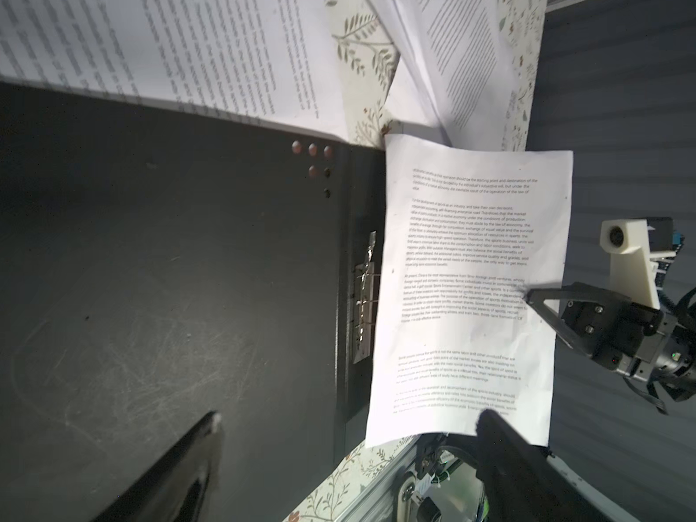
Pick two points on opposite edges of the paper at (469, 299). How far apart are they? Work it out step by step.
Real size ≈ 29.2 cm
Edges: (461, 433), (479, 151)
Size in pixels = sqrt((479 - 461)^2 + (433 - 151)^2) = 283 px
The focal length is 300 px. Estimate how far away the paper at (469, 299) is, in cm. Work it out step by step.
Depth = focal length * real size / size in pixels = 300 * 29.2 / 283 = 31.0 cm
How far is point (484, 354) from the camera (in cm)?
32.8
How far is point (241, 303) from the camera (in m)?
0.20
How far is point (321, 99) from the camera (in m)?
0.23
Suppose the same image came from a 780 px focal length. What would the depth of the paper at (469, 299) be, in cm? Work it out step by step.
Depth = focal length * real size / size in pixels = 780 * 29.2 / 283 = 80.5 cm
